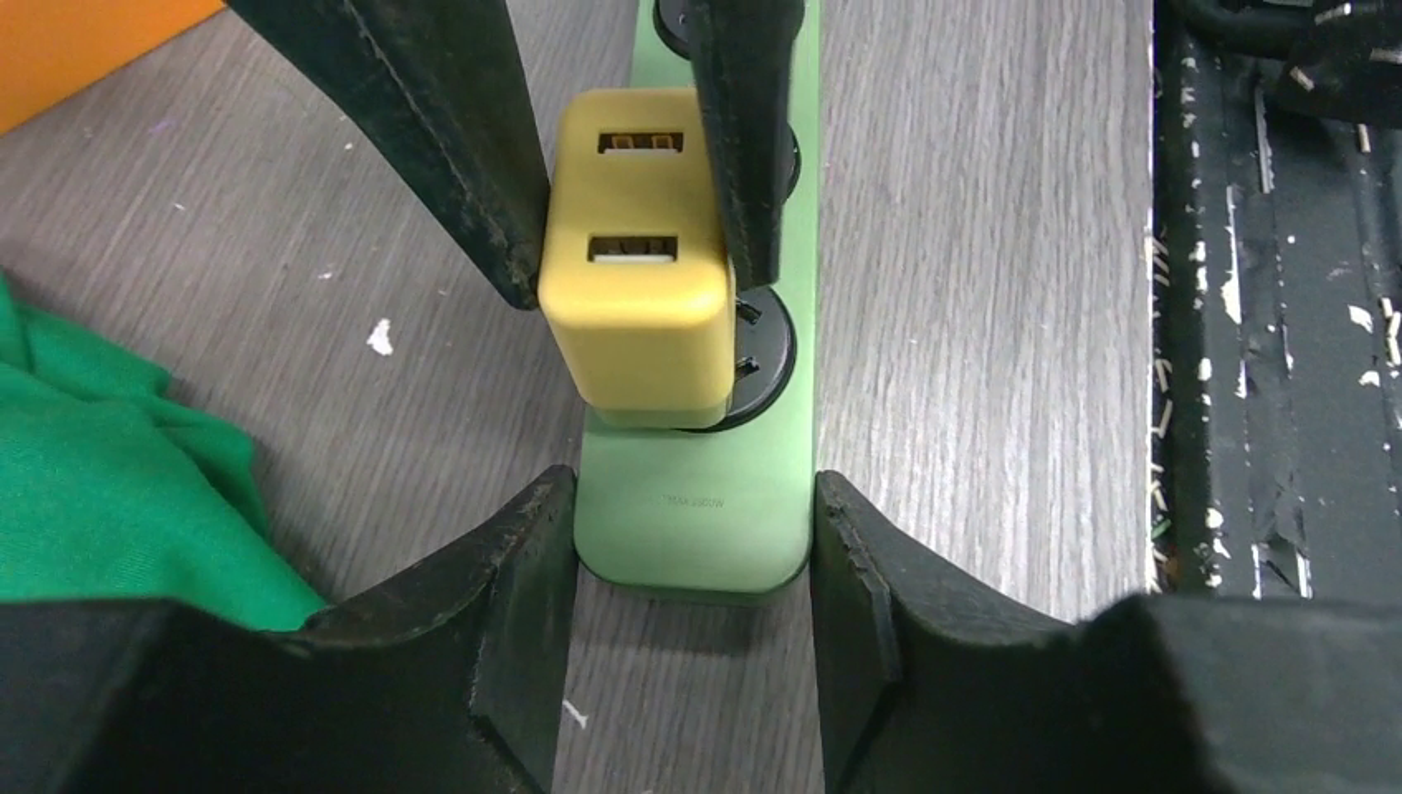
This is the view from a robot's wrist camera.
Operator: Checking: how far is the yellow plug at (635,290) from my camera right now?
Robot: 95 millimetres.
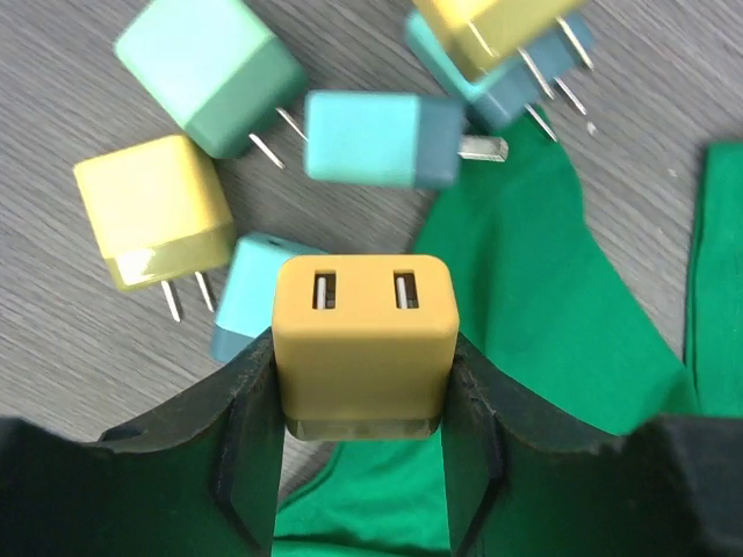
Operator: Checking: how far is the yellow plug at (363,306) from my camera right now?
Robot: 108 millimetres.
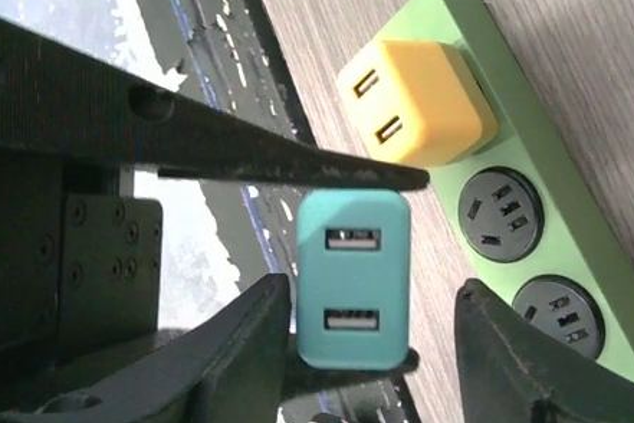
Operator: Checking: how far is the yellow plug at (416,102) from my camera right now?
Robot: 196 millimetres.
